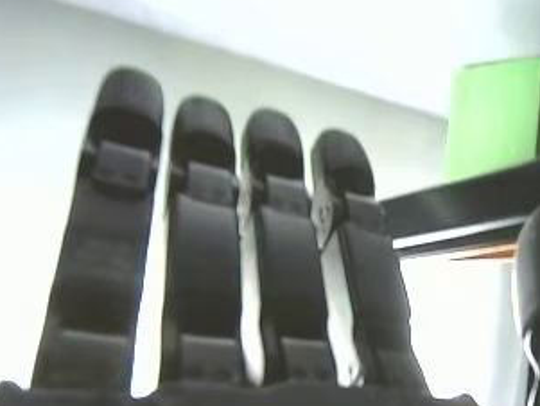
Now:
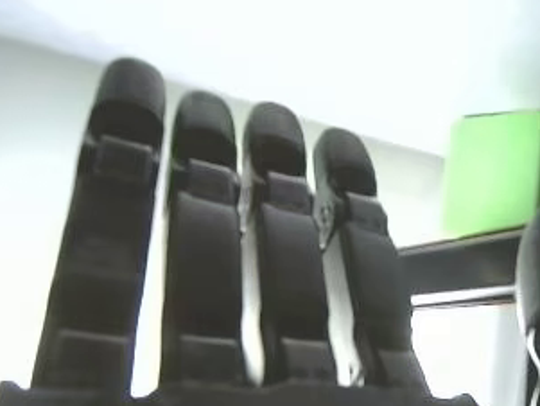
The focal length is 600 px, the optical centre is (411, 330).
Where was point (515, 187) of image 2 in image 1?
[516, 133]
